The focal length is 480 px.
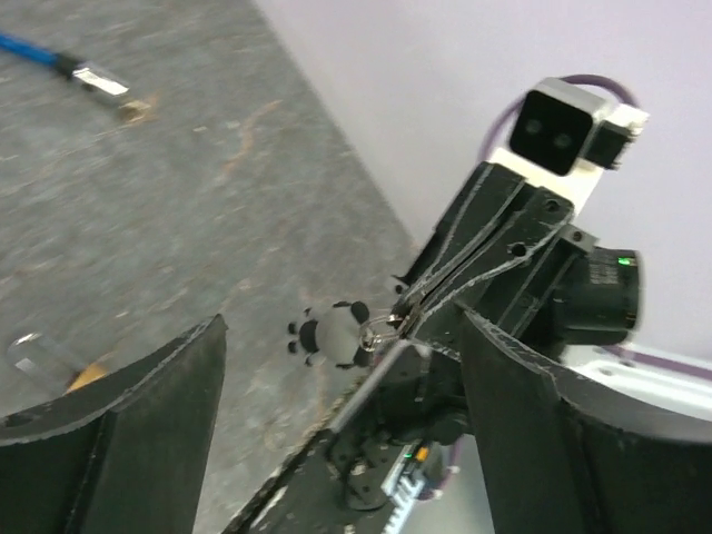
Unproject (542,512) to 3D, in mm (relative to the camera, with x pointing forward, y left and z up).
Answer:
(88, -34, -45)

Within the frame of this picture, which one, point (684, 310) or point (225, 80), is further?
point (684, 310)

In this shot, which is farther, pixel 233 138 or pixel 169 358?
pixel 233 138

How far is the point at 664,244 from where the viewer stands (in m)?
0.61

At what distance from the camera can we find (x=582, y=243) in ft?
0.86

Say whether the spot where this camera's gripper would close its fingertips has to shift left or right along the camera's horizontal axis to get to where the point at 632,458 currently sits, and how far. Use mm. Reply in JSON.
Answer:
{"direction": "right", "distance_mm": 39}

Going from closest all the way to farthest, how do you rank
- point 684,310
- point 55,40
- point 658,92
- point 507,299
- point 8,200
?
point 507,299
point 8,200
point 55,40
point 658,92
point 684,310

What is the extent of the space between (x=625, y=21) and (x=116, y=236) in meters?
0.57

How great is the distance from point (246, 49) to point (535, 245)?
53.7 centimetres

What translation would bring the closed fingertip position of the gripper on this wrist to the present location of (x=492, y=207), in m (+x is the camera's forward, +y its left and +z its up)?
(0.104, -0.075, 0.050)

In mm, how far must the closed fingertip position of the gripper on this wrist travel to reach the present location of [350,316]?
63

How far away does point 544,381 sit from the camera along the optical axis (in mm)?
93

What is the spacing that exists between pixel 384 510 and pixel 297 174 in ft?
1.30

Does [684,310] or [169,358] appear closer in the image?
[169,358]

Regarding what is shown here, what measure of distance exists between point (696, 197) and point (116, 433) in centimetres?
67.2

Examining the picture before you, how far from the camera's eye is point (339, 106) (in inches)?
28.34

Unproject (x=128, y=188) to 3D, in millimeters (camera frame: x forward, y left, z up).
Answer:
(439, 209, 72)

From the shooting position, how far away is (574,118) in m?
0.26

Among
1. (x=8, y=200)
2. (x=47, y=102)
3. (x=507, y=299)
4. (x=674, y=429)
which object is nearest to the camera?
(x=674, y=429)

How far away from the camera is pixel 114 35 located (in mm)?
497

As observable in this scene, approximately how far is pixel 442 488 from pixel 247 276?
1.083 ft

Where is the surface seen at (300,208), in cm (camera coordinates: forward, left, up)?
(58.5, 6.7, 7.1)

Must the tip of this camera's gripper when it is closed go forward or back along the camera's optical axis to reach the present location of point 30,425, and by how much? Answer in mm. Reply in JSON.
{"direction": "back", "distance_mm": 79}

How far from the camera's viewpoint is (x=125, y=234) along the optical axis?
42.0 centimetres

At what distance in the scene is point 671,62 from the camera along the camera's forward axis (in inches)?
20.76

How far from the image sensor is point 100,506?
0.236 ft

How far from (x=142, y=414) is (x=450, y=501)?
0.55 m
